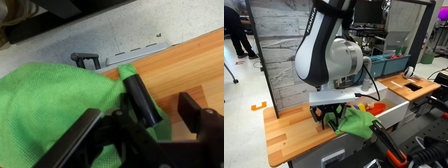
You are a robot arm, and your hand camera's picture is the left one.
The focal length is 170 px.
I'd like to know which is nearer the camera: pixel 93,24 or the black sleeve at pixel 141,100. black sleeve at pixel 141,100
Distance from camera to pixel 41,96: does it exceed 0.43m? no
Pixel 12,66 nearer to the lens than pixel 197,76? no
Is pixel 150,104 farther from the camera than pixel 219,143? yes
Can you tell if pixel 21,127 is more than 0.1m away from the camera? yes
